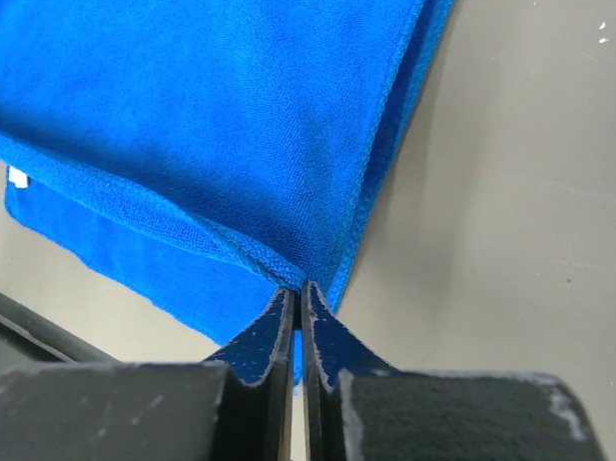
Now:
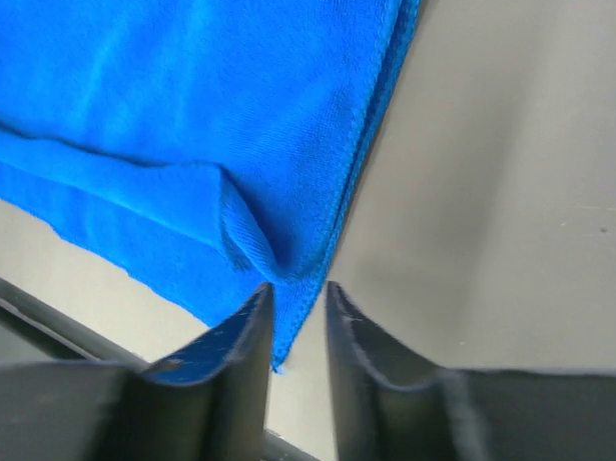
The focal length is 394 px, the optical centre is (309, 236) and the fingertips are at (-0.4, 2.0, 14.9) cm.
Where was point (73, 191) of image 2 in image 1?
[104, 223]
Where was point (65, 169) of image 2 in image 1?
[102, 199]
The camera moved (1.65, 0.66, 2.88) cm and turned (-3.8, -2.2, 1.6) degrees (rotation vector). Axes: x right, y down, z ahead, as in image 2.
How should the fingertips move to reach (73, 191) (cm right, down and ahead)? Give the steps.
Same point in image 1: (104, 223)
Lens distortion: small
With the camera's turn undone = (104, 223) rotated by (3.8, 2.2, -1.6) degrees = (121, 203)
Shift in x = 121 - 73 = 48 px
Pixels from centre = 121 - 309 = -188 px
Depth = (focal length * move right - pixels from centre * move ahead) / shift = (394 * 1.65 - (-188) * 2.88) / 48 = (650.1 - (-541.44)) / 48 = 1191.54 / 48 = 24.8 cm
Right of the camera ≈ -15.0 cm
Down from the camera ≈ -2.9 cm
From the fingertips = (right, down, depth) - fingertips = (-15.0, -2.9, 24.8) - (-0.4, 2.0, 14.9) = (-14.6, -4.9, 9.9) cm
Between the fingers? no
